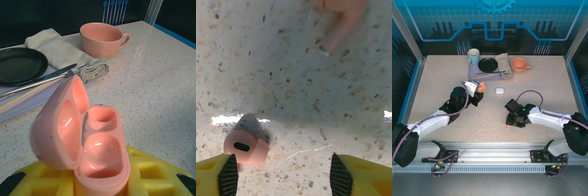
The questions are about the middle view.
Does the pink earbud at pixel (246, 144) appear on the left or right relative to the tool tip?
left
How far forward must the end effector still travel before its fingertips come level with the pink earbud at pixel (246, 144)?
approximately 0.019 m
